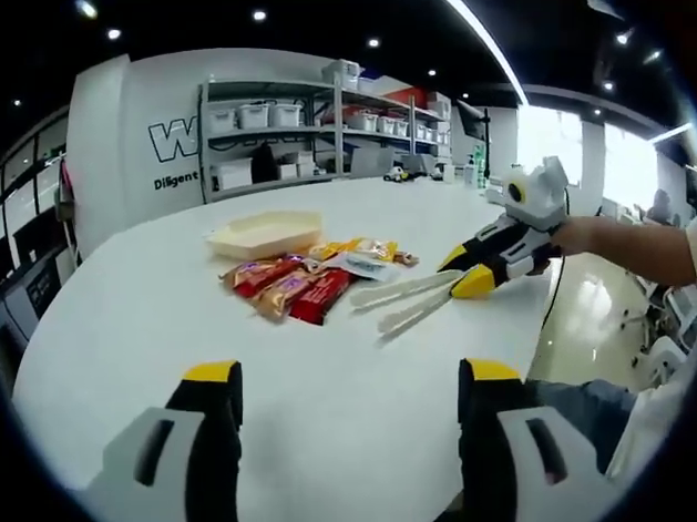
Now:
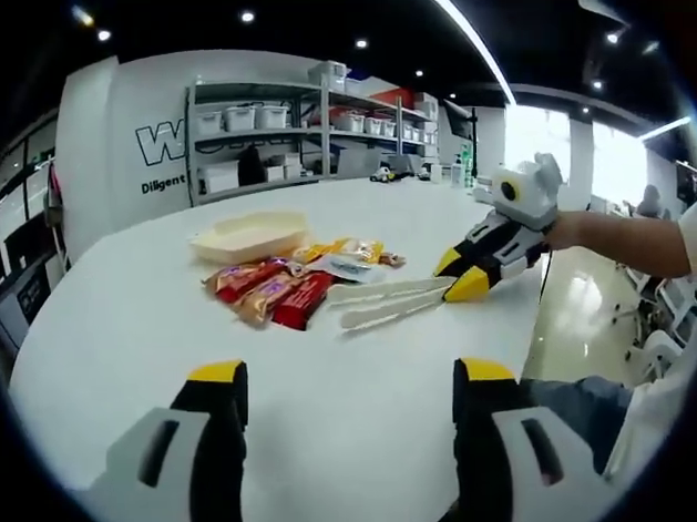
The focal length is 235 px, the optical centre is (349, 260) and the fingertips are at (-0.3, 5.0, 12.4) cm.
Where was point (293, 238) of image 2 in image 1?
[309, 236]
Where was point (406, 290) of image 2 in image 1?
[417, 287]
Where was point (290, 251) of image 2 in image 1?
[307, 248]
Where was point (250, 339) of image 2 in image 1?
[268, 333]
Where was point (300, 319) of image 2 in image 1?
[317, 314]
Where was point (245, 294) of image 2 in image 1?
[263, 289]
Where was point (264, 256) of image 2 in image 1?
[280, 253]
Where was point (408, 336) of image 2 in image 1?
[416, 334]
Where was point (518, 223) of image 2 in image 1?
[525, 225]
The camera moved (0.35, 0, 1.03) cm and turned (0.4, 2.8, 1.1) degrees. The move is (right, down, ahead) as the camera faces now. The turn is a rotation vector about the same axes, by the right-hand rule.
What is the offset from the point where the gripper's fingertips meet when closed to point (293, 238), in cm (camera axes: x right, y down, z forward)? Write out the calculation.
Match in image 1: (309, 236)
Lens distortion: small
Without the rotation = (309, 236) rotated by (-0.4, -2.8, -1.1) degrees = (297, 238)
Parallax in x = 297 - 293 = 4 px, too small to triangulate
Estimated depth ≈ 33.3 cm
Right of the camera ≈ -8.3 cm
Down from the camera ≈ -3.2 cm
Offset = (right, down, depth) - fingertips = (-8.3, -3.2, 33.3) - (-0.3, 5.0, 12.4) = (-8.0, -8.2, 20.9) cm
Between the fingers? no
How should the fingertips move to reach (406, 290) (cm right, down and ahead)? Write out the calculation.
Match in image 1: (417, 287)
Lens distortion: small
Without the rotation = (417, 287) rotated by (-0.4, -2.8, -1.1) degrees = (405, 287)
Parallax in y = 287 - 290 = -3 px, too small to triangulate
Estimated depth ≈ 23.4 cm
Right of the camera = (x - centre x) × depth / focal length = (406 - 349) × 23.4 / 235 = 5.7 cm
Down from the camera = (y - centre y) × depth / focal length = (290 - 260) × 23.4 / 235 = 3.0 cm
Offset = (right, down, depth) - fingertips = (5.7, 3.0, 23.4) - (-0.3, 5.0, 12.4) = (6.0, -2.0, 11.0) cm
Between the fingers? no
